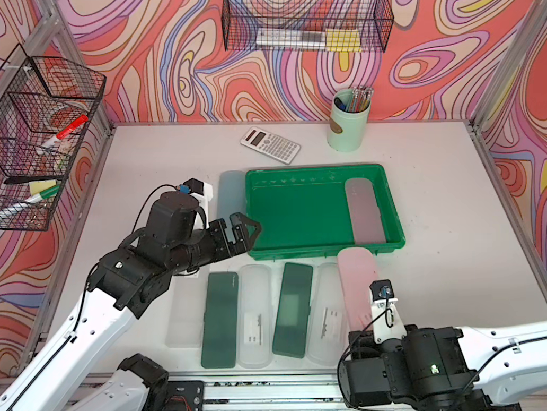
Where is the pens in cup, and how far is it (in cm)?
(358, 101), 107.1 cm
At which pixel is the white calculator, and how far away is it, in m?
(270, 145), 1.158 m
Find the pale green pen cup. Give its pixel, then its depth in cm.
(347, 130), 109.8 cm
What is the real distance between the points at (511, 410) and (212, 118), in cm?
103.4
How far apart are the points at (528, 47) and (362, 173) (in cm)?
54.7
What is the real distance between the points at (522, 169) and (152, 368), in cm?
102.0
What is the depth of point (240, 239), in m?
0.635
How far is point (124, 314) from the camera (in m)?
0.470
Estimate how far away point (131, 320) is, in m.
0.487
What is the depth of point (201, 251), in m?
0.611
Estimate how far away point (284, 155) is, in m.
1.136
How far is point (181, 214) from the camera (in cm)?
54.6
